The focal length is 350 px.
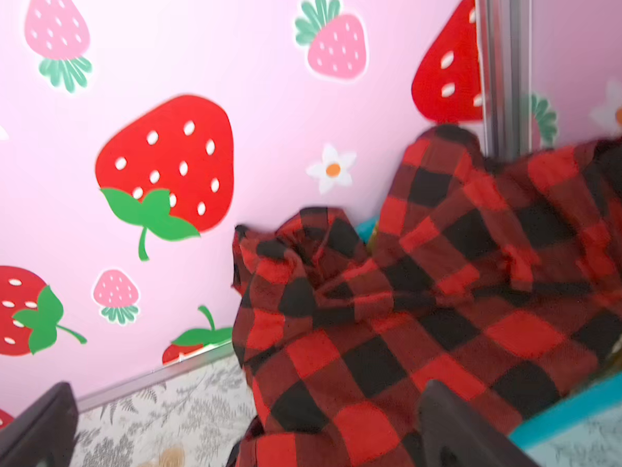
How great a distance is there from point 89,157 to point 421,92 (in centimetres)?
39.4

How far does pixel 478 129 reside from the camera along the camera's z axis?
467 mm

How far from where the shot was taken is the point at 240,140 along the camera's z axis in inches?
15.83

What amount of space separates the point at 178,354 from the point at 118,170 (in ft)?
1.01

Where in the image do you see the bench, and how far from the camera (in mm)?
(155, 445), 449 mm

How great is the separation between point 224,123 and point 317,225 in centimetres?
16.6

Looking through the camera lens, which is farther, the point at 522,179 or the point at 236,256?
the point at 236,256

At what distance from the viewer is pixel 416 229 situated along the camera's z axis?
1.280ft

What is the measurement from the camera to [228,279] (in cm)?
50.3

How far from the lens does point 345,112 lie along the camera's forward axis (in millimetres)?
415

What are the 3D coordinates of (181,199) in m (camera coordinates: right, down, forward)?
(-0.165, -0.040, 0.422)

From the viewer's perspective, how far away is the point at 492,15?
0.39 metres

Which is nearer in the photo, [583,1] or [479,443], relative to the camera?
[479,443]

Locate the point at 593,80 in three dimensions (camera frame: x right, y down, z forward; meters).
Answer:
(0.257, -0.136, 0.369)

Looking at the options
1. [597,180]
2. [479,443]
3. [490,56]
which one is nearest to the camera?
[479,443]

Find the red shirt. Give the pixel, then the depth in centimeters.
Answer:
(404, 331), 34.9 centimeters

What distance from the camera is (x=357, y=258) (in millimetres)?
442

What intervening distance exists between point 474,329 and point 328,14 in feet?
1.03

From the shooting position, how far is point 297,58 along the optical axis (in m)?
0.37
